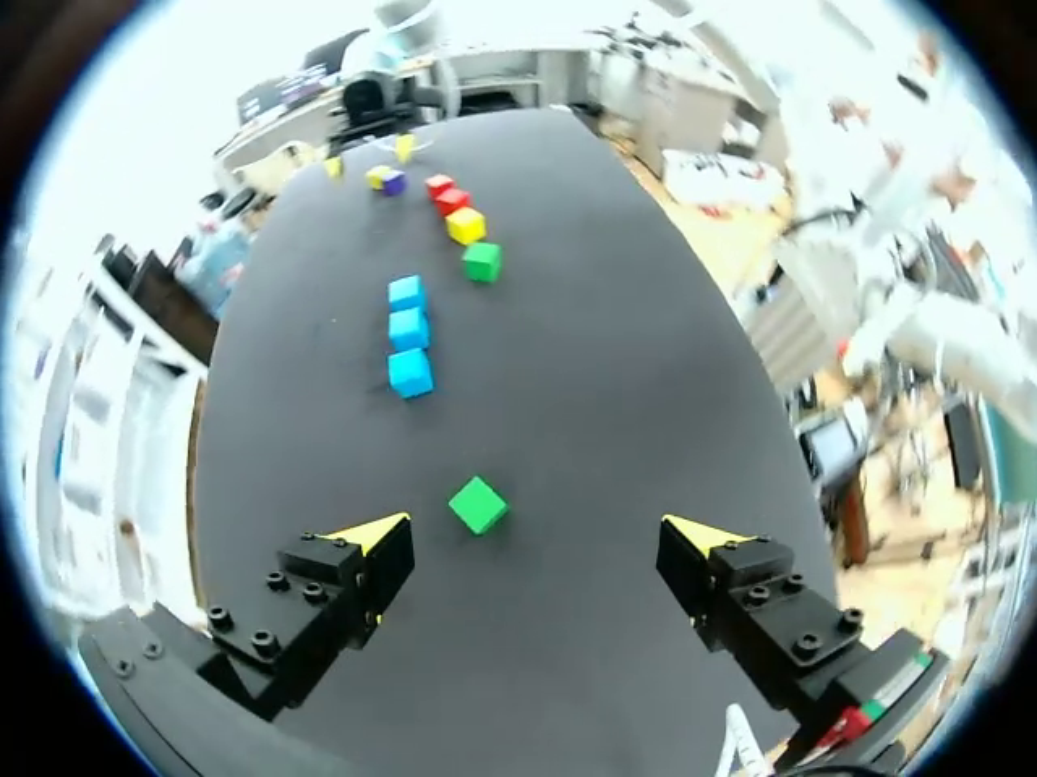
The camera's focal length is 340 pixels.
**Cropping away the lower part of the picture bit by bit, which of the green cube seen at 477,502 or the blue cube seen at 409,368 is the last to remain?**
The blue cube.

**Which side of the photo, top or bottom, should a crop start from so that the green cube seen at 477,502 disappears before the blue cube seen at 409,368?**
Bottom.

